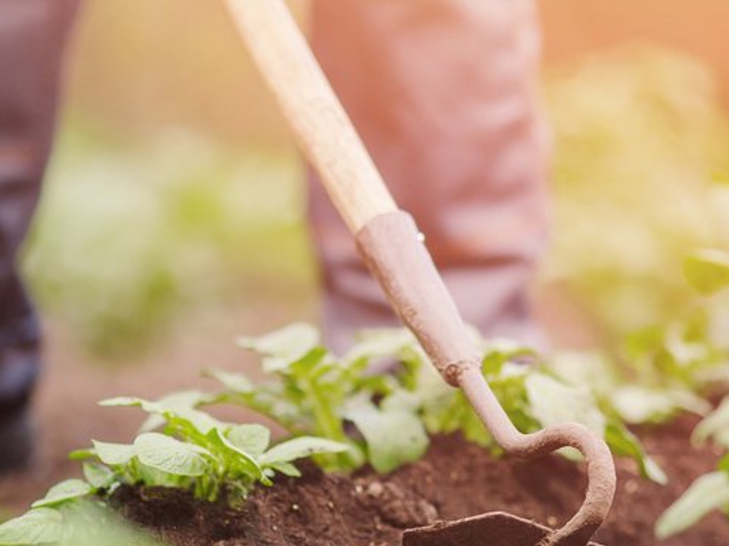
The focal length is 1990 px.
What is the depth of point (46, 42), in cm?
173.2
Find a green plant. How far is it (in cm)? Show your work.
Location: (406, 396)
Opposite edges: (213, 373), (638, 440)
Size in pixels = √((638 - 213)² + (440 - 373)²) = 430 px
Actual size ≈ 30.5 cm
Distance = focal length × actual size / size in pixels = 1990 × 30.5 / 430 = 141.2 cm
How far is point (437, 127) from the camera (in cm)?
170.8
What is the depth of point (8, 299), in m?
1.80
